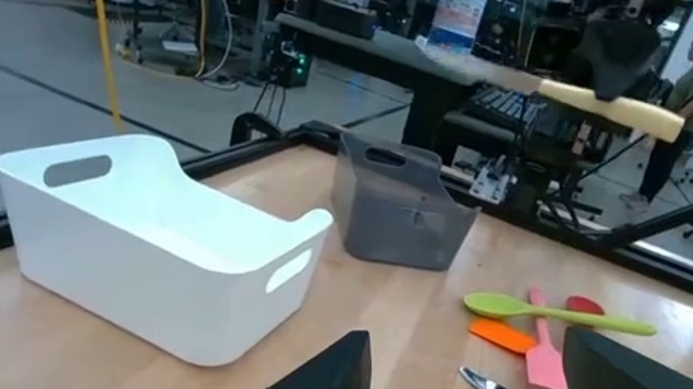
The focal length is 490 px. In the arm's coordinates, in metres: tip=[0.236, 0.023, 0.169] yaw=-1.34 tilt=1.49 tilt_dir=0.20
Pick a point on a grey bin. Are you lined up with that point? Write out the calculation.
Grey bin: pixel (401, 206)
Going straight down, the gripper lands: below the picture
Offset right in the picture ≈ 0.004 m
Offset up in the picture ≈ 0.365 m
Picture right, in the arm's axes = (cos(yaw), sin(yaw)) = (cos(-1.34), sin(-1.34)) = (0.229, -0.973)
Picture up, in the arm's axes = (-sin(yaw), cos(yaw)) = (0.973, 0.229)
Move = offset right * picture right + offset up * picture up = 0.004 * (0.229, -0.973) + 0.365 * (0.973, 0.229) = (0.356, 0.080) m
Goal = tip + move = (0.236, 0.023) + (0.356, 0.080) = (0.592, 0.103) m
Length of the move = sqrt(0.356^2 + 0.080^2) = 0.365 m
Lined up (within 0.02 m)? 0.365 >= 0.02, so no
